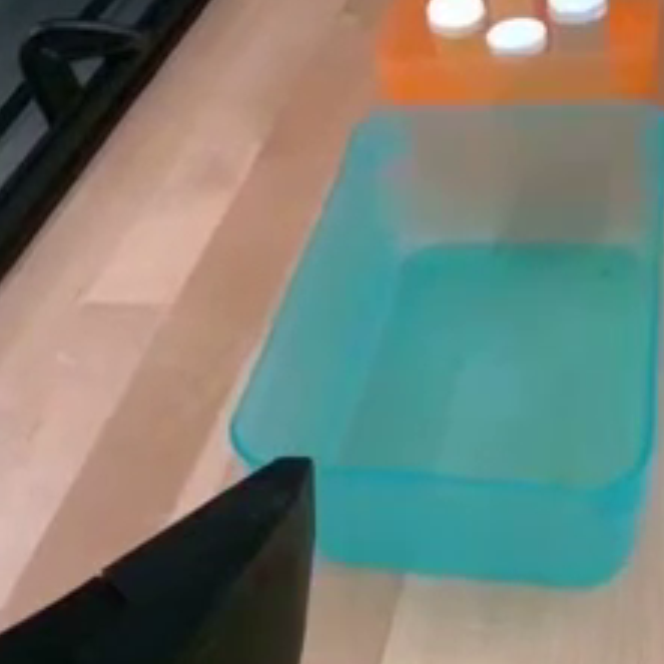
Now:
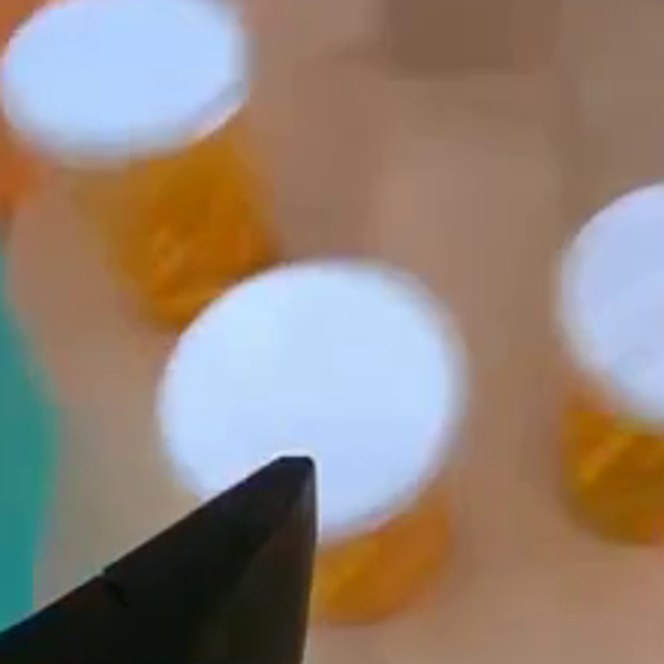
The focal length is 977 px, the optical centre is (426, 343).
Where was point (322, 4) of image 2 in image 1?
out of view
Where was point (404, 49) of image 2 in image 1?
out of view
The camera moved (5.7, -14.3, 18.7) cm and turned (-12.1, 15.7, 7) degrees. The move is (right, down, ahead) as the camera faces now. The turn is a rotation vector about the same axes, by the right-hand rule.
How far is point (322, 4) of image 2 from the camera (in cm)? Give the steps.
Match in image 1: out of view, so can't triangulate
Depth by eye: about 28.6 cm
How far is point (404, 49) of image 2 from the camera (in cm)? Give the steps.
Match in image 1: out of view, so can't triangulate
Depth by eye: about 27.5 cm
